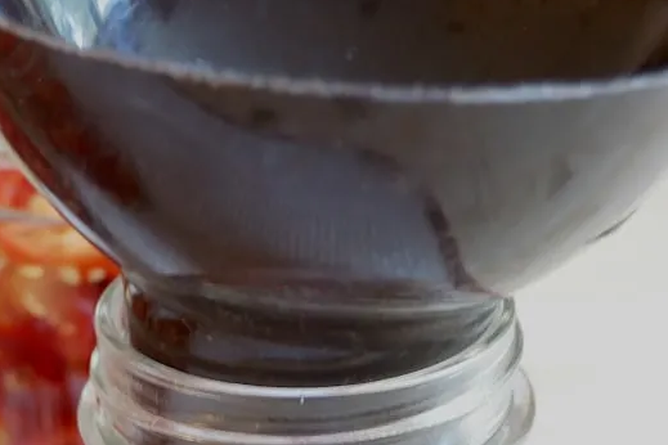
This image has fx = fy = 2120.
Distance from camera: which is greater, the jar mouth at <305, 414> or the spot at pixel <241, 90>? The jar mouth at <305, 414>.
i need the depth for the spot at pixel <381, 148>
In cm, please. 31.8cm.
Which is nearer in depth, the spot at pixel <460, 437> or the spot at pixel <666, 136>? The spot at pixel <666, 136>.
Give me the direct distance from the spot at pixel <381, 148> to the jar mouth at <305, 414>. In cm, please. 8.1cm.
